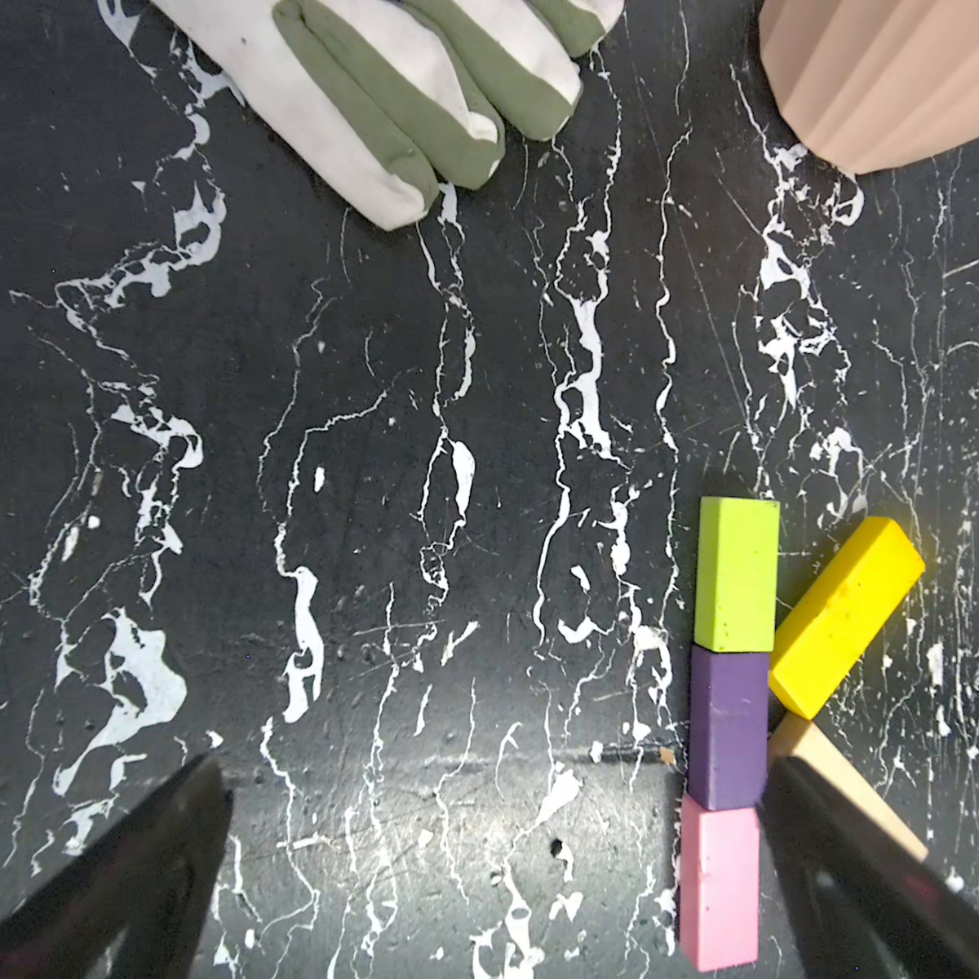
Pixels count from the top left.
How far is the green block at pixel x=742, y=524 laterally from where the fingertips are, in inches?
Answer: The lateral move that lines the hand up with the green block at pixel x=742, y=524 is 3.9 in to the right.
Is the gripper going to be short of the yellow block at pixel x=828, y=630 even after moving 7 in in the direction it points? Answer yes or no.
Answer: No.
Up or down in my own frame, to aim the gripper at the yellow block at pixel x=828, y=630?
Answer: To aim directly at the yellow block at pixel x=828, y=630, the end effector must shift, in its own frame, down.
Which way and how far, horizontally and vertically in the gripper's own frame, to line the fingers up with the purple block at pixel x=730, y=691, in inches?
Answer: To line the gripper up with the purple block at pixel x=730, y=691 in its own frame, it should move 3.7 in to the right and 3.5 in down.
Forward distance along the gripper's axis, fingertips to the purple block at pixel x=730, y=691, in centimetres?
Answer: Measured along the approach axis, the fingertips are short of the purple block at pixel x=730, y=691 by 10.4 cm.
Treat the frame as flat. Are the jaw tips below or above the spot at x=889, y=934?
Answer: The jaw tips appear above the spot at x=889, y=934 in the frame.
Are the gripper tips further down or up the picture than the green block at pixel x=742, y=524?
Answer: The gripper tips are further down in the picture.
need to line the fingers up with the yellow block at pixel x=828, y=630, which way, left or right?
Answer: The yellow block at pixel x=828, y=630 is positioned to the gripper's right.
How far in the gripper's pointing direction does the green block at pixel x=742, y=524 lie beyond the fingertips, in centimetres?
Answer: The forward distance from the fingertips along the approach axis to the green block at pixel x=742, y=524 is 13.7 cm.
